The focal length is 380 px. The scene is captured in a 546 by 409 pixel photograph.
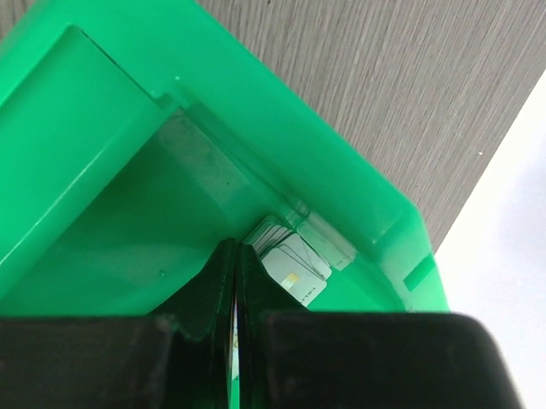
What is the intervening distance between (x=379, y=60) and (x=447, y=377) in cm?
13.9

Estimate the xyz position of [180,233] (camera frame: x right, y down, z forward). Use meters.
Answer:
(-0.034, 0.011, 0.136)

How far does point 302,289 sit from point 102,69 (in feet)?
0.416

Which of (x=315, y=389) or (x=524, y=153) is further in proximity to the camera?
(x=524, y=153)

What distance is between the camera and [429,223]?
0.873 ft

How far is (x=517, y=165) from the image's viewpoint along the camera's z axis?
27.5 cm

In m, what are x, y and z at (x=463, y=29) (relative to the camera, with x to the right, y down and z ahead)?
(0.081, -0.075, 0.169)

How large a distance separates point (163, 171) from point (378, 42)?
0.093 metres

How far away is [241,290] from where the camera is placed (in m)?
0.093

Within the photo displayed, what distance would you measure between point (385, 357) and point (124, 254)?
0.366 ft

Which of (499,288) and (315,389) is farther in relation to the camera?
(499,288)

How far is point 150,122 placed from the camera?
6.1cm

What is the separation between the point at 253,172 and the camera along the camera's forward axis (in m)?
0.134

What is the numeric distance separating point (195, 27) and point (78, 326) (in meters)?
0.044

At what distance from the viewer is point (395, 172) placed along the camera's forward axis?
20.2 cm

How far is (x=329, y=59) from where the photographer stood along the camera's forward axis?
135 mm

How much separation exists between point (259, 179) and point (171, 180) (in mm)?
33

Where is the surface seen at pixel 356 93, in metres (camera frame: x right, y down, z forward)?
(0.032, -0.044, 0.152)

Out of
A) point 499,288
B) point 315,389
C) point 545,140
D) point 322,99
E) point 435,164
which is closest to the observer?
point 315,389

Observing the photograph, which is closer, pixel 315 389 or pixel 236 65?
pixel 315 389

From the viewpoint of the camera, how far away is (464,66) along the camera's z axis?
0.185 metres

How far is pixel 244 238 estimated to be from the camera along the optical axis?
15.3cm

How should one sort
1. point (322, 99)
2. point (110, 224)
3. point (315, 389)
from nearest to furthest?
1. point (315, 389)
2. point (110, 224)
3. point (322, 99)
